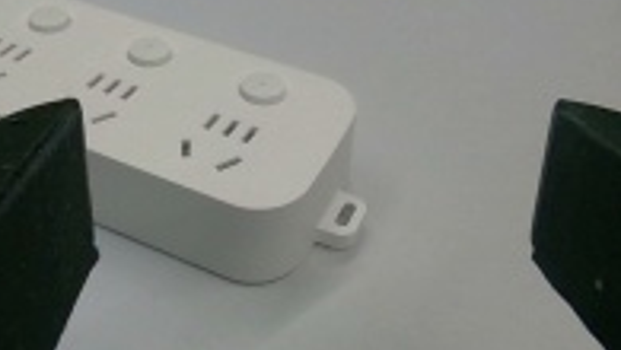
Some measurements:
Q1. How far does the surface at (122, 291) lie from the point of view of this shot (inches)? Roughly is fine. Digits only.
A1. 8

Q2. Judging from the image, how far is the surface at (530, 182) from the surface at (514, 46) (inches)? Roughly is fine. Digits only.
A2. 4

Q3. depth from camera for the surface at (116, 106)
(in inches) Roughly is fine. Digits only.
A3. 8

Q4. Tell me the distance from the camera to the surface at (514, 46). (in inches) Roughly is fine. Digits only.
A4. 13

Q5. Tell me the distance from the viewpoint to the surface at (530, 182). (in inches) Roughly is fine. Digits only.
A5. 10

